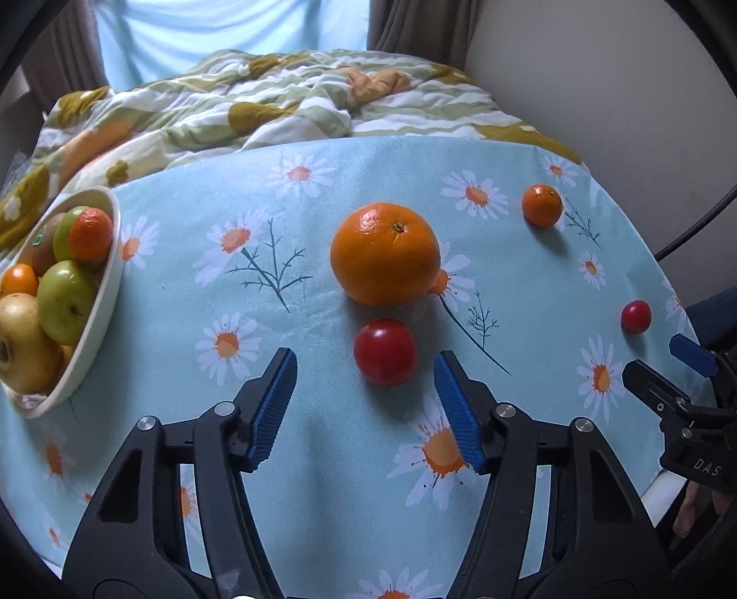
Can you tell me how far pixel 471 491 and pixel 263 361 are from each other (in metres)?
0.134

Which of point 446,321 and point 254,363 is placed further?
point 446,321

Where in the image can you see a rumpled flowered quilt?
(276, 106)

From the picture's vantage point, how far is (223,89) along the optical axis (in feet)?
2.175

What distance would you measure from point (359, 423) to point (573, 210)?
282 mm

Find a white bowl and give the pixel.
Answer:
(111, 275)

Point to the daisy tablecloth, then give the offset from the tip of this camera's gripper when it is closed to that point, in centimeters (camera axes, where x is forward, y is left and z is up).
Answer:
(295, 460), offset (-1.3, 3.4, -5.3)

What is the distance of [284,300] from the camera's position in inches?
6.25

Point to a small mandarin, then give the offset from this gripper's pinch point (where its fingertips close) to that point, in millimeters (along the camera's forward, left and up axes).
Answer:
(543,206), offset (59, -142, 95)

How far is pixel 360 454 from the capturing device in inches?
4.80

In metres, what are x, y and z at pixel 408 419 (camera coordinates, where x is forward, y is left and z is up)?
(0.132, -0.022, -0.071)

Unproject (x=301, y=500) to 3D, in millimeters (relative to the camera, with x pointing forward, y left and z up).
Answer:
(107, 31, -108)

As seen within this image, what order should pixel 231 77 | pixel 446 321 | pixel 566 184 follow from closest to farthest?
pixel 446 321, pixel 566 184, pixel 231 77

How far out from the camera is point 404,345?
128 mm

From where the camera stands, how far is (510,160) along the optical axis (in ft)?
0.842

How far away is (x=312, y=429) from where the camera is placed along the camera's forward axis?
12.6cm

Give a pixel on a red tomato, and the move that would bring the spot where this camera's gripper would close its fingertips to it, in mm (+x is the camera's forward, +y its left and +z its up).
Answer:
[384, 352], offset (-5, -9, 3)

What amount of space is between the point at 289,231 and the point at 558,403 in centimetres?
21.1

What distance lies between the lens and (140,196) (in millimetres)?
192

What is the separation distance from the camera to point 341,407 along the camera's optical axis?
133mm

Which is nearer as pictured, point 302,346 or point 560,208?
point 302,346

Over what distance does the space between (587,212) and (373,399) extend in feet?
0.949
